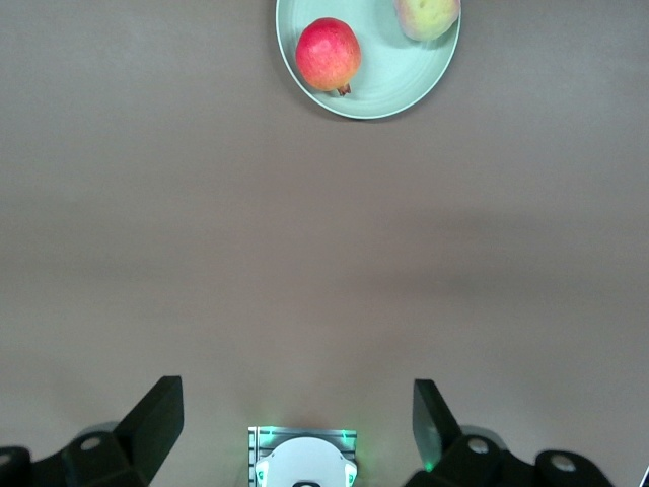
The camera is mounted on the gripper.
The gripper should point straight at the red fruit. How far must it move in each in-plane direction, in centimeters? 1.5 cm to the right and 24.2 cm up
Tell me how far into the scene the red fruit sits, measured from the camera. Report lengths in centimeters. 44.1 cm
